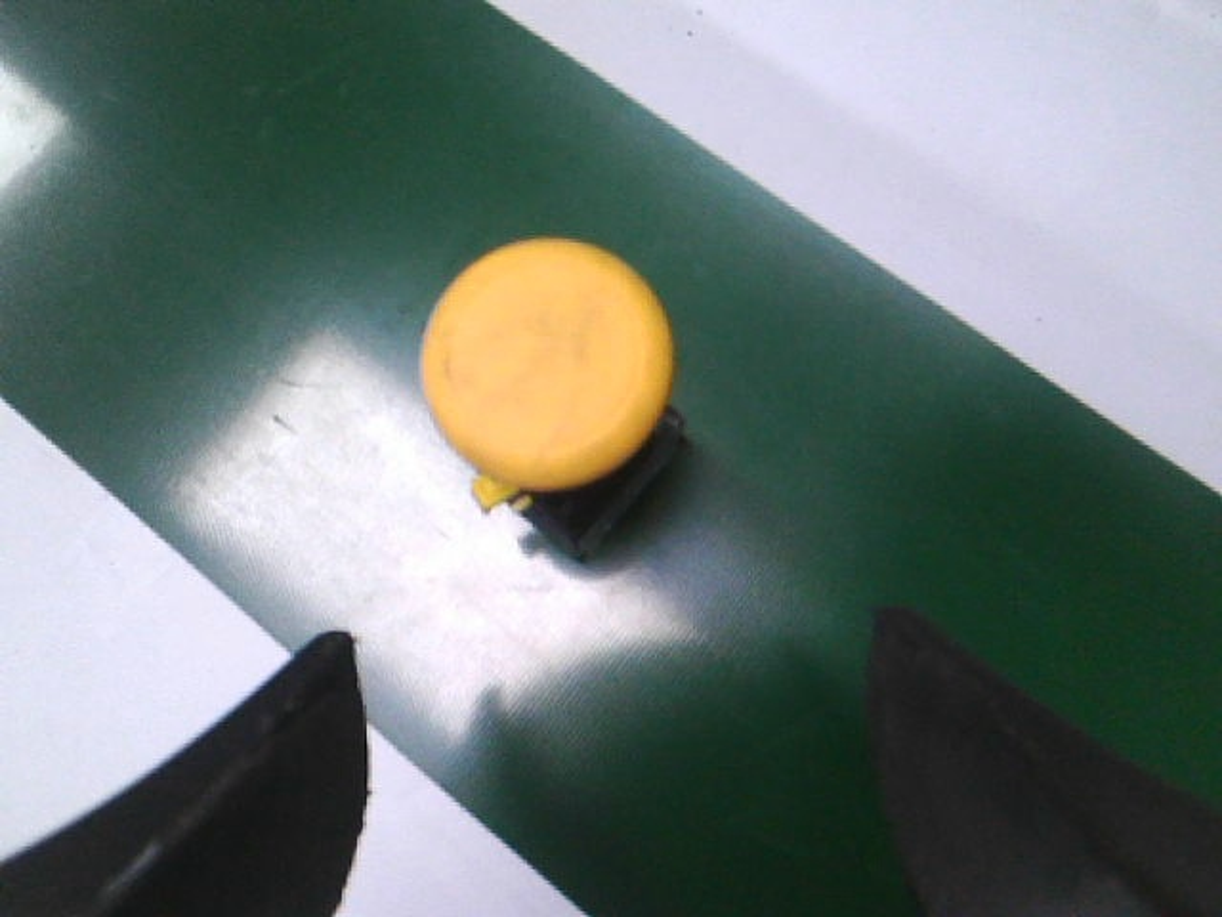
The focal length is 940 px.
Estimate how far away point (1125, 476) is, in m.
0.203
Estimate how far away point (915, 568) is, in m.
0.201
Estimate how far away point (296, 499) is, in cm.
21.2
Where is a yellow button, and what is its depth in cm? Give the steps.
Location: (548, 348)
Edges: (459, 451), (637, 273)
Size in the image = √((637 - 459)² + (451 - 273)²) = 252 px
Actual size ≈ 3.6 cm
Distance from the camera = focal length · actual size / size in the image = 940 · 3.6 / 252 = 13.4 cm
